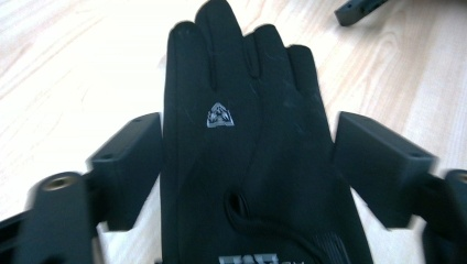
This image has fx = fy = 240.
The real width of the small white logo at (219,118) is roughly 0.5 inches.
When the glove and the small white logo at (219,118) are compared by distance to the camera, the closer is the glove.
